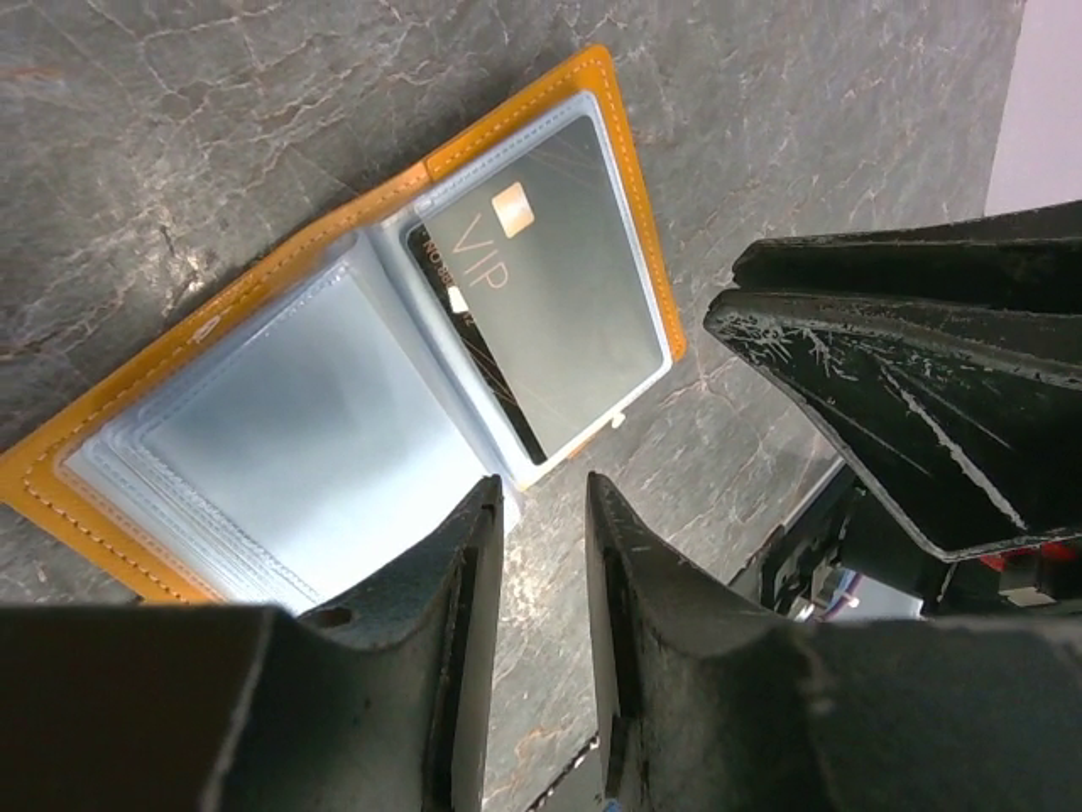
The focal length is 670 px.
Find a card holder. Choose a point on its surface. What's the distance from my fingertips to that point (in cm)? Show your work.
Where the fingertips would meet: at (542, 495), depth ≈ 14.9 cm
Card holder: at (291, 438), depth ≈ 13.8 cm
Forward = object depth − fingertip depth = 13.8 − 14.9 = -1.1 cm
Right of the fingertips ≈ -5.2 cm
Down from the fingertips ≈ -1.3 cm
Total distance = √(forward² + right² + down²) = √((-1.1)² + (-5.2)² + (-1.3)²) = 5.5 cm
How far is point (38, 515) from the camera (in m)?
0.12
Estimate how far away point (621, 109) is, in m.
0.19
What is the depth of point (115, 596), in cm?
13.3
